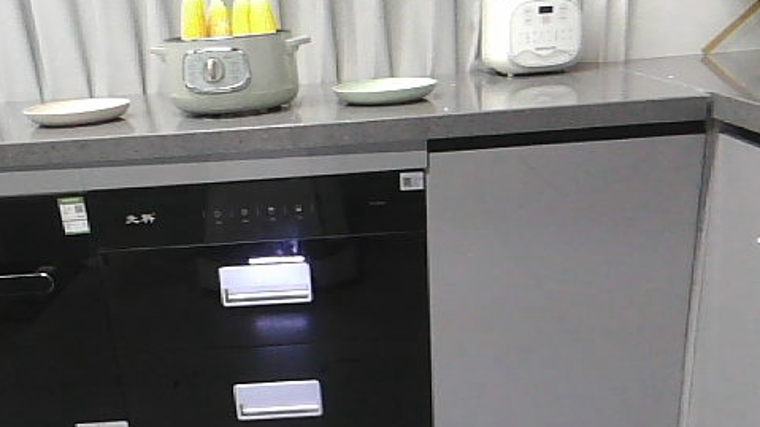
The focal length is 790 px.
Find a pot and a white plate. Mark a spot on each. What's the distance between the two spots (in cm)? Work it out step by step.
Pot: at (234, 73), depth ≈ 138.1 cm
White plate: at (72, 110), depth ≈ 151.3 cm
Gap in the image plane ≈ 32.4 cm
Depth gap = 151.3 - 138.1 = 13.2 cm
Total distance = √(gap in the image plane² + depth gap²) = √(32.4² + 13.2²) = 35.0 cm
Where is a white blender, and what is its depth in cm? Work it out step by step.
Location: (533, 2)
Edges: (483, 12), (579, 12)
Apparent span = 579 - 483 = 96 px
Real span ≈ 20.0 cm
Distance = focal length · real span / apparent span = 790 · 20.0 / 96 = 164.6 cm
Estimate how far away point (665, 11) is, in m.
1.826
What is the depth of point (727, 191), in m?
1.259
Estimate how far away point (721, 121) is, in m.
1.266
